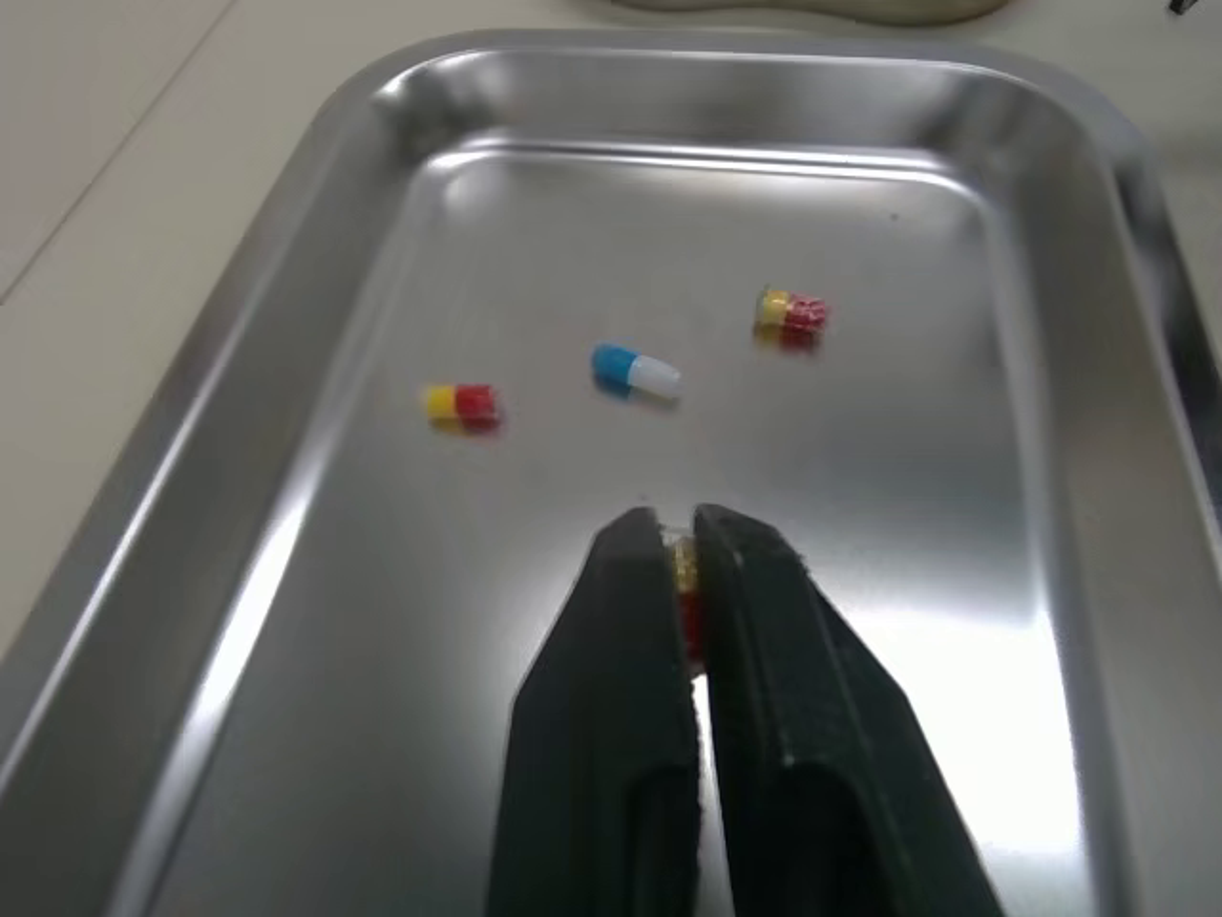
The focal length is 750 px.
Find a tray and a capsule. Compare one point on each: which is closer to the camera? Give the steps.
Tray: at (260, 673), depth ≈ 14.7 cm
Capsule: at (621, 367), depth ≈ 17.4 cm
Depths: 14.7 < 17.4
Answer: tray
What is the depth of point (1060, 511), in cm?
15.3
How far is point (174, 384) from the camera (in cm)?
15.5
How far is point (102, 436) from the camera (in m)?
0.18
